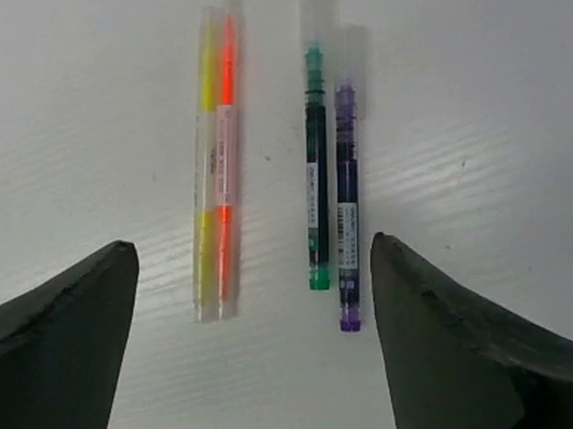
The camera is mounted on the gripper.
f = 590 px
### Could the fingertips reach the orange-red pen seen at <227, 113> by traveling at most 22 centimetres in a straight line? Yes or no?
Yes

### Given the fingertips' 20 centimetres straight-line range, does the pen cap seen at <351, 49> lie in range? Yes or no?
Yes

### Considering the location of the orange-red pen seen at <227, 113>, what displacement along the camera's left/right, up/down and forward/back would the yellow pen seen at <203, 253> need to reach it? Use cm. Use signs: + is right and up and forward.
[1.1, 6.8, 0.3]

